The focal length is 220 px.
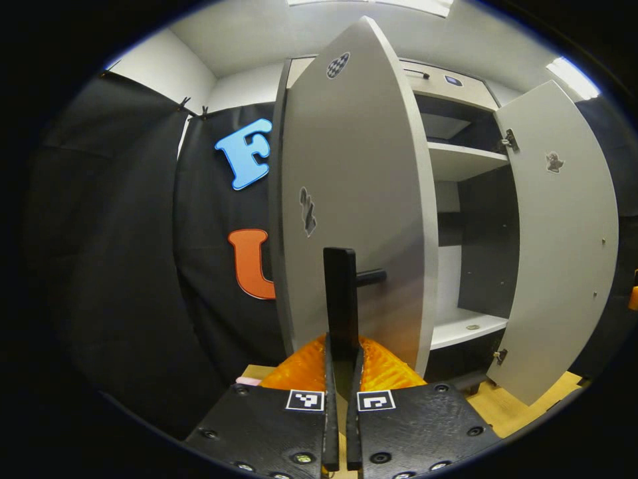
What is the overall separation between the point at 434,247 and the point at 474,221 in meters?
0.472

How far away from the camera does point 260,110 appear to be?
73.2cm

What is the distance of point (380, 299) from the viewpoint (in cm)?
13.6

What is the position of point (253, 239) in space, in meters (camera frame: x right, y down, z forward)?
(-0.229, 0.001, 0.719)

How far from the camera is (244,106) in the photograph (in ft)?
2.390

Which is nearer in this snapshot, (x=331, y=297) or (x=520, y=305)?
(x=331, y=297)

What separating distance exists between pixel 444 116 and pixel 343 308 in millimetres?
517

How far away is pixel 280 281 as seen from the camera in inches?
10.71

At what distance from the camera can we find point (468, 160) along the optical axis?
1.008 ft

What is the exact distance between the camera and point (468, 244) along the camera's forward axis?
0.468 metres

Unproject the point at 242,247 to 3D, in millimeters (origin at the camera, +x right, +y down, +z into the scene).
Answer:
(-273, 32, 720)

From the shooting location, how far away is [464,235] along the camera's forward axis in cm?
48.5

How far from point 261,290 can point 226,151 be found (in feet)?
2.029

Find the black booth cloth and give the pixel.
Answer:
(121, 265)

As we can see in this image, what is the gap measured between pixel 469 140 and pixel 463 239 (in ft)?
1.019

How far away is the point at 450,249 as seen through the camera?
0.500m

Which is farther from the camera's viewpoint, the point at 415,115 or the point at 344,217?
the point at 344,217

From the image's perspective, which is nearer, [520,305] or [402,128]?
[402,128]
